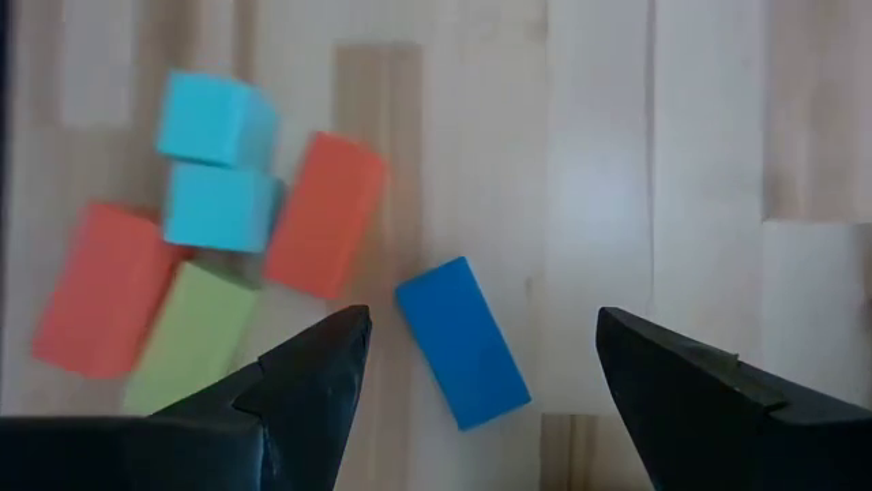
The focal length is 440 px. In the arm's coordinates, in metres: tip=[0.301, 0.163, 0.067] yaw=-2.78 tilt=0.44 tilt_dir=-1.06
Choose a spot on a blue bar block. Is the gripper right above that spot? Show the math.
Blue bar block: pixel (440, 299)
Going straight down, the gripper lands at: (481, 308)
Gap right in the picture ≈ -0.015 m
Gap up in the picture ≈ 0.003 m
Picture right, in the arm's axes = (cos(yaw), sin(yaw)) = (cos(-2.78), sin(-2.78)) = (-0.935, -0.354)
Picture up, in the arm's axes = (-sin(yaw), cos(yaw)) = (0.354, -0.935)
Move = gap right × picture right + gap up × picture up = -0.015 × (-0.935, -0.354) + 0.003 × (0.354, -0.935) = (0.015, 0.003) m
Goal = tip + move = (0.301, 0.163) + (0.015, 0.003) = (0.316, 0.166) m
Distance to move = √(0.015² + 0.003²) = 0.015 m
Lined up (within 0.02 m)? 0.015 < 0.02, so yes
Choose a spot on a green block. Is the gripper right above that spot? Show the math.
Green block: pixel (207, 311)
Going straight down, the gripper lands at: (481, 308)
Gap right in the picture ≈ -0.104 m
Gap up in the picture ≈ -0.001 m
Picture right, in the arm's axes = (cos(yaw), sin(yaw)) = (cos(-2.78), sin(-2.78)) = (-0.935, -0.354)
Picture up, in the arm's axes = (-sin(yaw), cos(yaw)) = (0.354, -0.935)
Move = gap right × picture right + gap up × picture up = -0.104 × (-0.935, -0.354) + (-0.001) × (0.354, -0.935) = (0.097, 0.038) m
Goal = tip + move = (0.301, 0.163) + (0.097, 0.038) = (0.398, 0.201) m
Distance to move = √(0.097² + 0.038²) = 0.104 m
Lined up (within 0.02 m)? 0.104 ≥ 0.02, so no
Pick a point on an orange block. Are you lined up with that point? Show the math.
Orange block: pixel (123, 261)
Going straight down, the gripper lands at: (481, 308)
Gap right in the picture ≈ -0.127 m
Gap up in the picture ≈ 0.017 m
Picture right, in the arm's axes = (cos(yaw), sin(yaw)) = (cos(-2.78), sin(-2.78)) = (-0.935, -0.354)
Picture up, in the arm's axes = (-sin(yaw), cos(yaw)) = (0.354, -0.935)
Move = gap right × picture right + gap up × picture up = -0.127 × (-0.935, -0.354) + 0.017 × (0.354, -0.935) = (0.125, 0.029) m
Goal = tip + move = (0.301, 0.163) + (0.125, 0.029) = (0.426, 0.192) m
Distance to move = √(0.125² + 0.029²) = 0.128 m
Lined up (within 0.02 m)? 0.128 ≥ 0.02, so no
